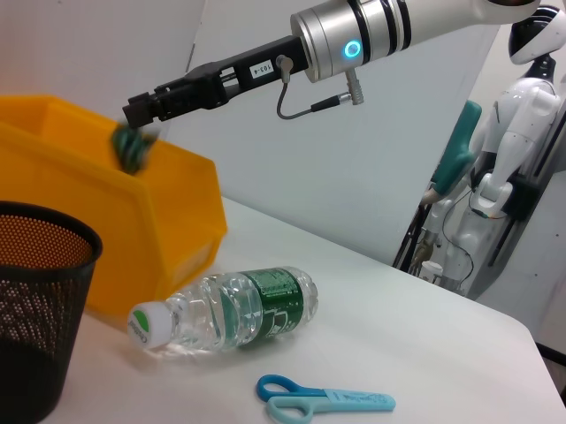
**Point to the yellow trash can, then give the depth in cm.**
(177, 230), 52.3 centimetres

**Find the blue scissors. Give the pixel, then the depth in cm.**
(322, 405), 40.7 centimetres

